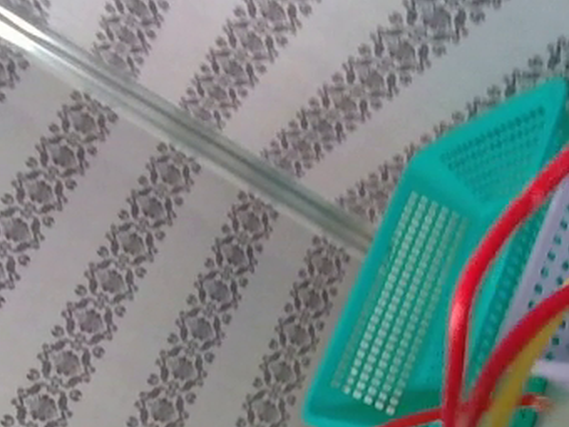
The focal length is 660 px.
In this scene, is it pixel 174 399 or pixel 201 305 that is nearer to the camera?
pixel 174 399

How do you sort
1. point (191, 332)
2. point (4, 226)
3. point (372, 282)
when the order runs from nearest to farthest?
1. point (372, 282)
2. point (4, 226)
3. point (191, 332)

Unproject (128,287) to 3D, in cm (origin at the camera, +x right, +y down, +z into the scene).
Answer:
(-20.6, 9.8, 86.3)

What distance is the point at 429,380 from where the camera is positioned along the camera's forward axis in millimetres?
692

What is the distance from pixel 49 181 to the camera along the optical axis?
86.4 centimetres

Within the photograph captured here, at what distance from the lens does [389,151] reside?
2.817 feet

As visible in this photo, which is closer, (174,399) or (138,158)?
(174,399)

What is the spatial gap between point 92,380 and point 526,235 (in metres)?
0.549

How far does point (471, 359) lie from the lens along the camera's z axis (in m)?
0.479

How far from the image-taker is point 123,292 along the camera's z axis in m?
0.858

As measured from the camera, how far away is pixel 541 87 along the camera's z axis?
60.2cm

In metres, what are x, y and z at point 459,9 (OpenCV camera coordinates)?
(0.168, -0.195, 0.647)

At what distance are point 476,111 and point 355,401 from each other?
0.347 metres

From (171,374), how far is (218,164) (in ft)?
1.013

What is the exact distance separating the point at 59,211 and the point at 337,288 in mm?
415

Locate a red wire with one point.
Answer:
(469, 295)

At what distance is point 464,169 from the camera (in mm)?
758

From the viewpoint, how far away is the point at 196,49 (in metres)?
0.833
